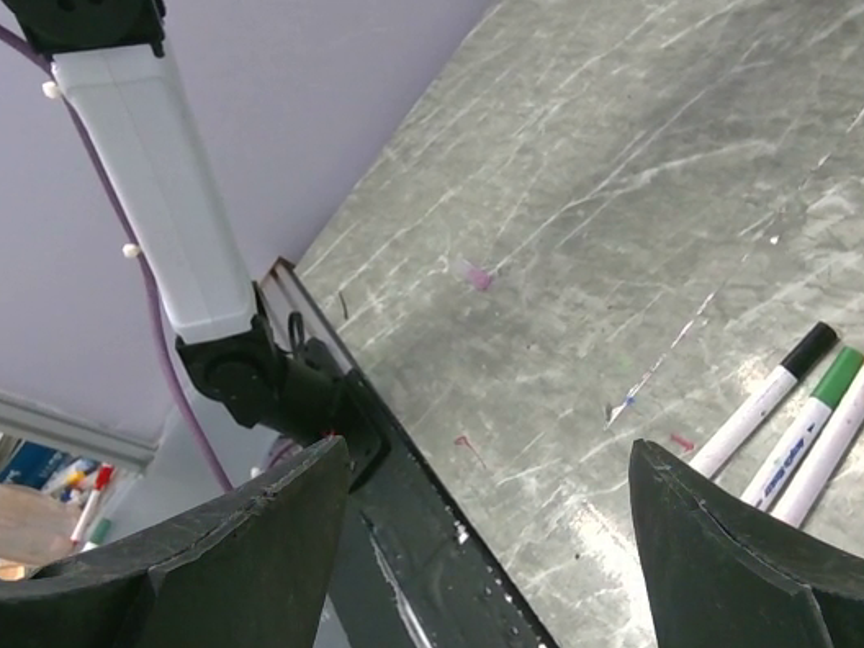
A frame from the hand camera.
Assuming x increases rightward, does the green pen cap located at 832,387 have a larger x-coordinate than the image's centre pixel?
yes
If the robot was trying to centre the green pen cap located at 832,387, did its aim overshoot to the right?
no
